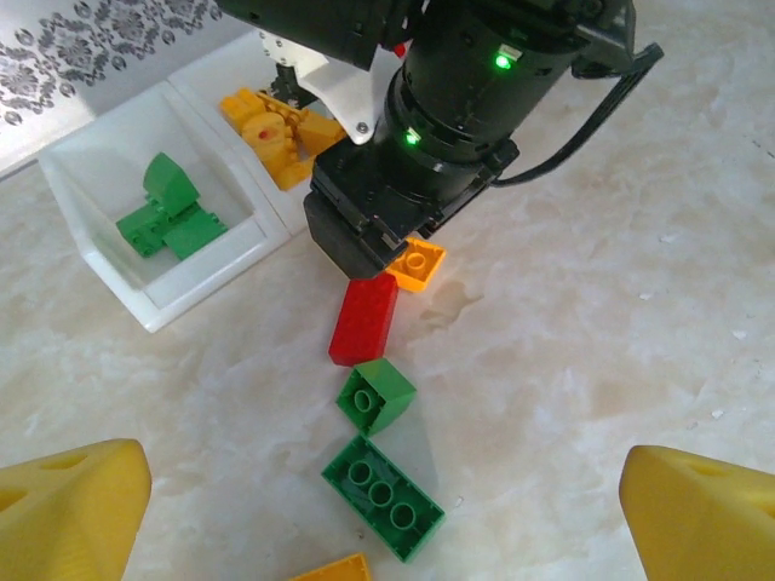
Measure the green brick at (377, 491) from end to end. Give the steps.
Physical span ~ 6.4 cm
Opposite edges: (340, 454), (426, 540)
Span in the image = sqrt((426 - 340)**2 + (540 - 454)**2) = 122 px
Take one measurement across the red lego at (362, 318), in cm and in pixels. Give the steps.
Physical span ~ 3.4 cm
Opposite edges: (340, 313), (389, 325)
Span in the image = sqrt((389 - 340)**2 + (325 - 313)**2) = 50 px
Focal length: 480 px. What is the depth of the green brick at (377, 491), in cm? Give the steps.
Depth = focal length * physical span / span in the image = 480 * 6.4 / 122 = 25.2 cm
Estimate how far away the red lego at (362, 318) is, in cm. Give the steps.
Depth = focal length * physical span / span in the image = 480 * 3.4 / 50 = 32.6 cm
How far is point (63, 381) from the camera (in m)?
0.35
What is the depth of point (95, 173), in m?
0.40
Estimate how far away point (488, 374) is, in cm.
30.0
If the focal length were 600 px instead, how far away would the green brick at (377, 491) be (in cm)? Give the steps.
Depth = focal length * physical span / span in the image = 600 * 6.4 / 122 = 31.5 cm
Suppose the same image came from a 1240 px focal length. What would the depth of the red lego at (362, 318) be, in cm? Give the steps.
Depth = focal length * physical span / span in the image = 1240 * 3.4 / 50 = 84.3 cm
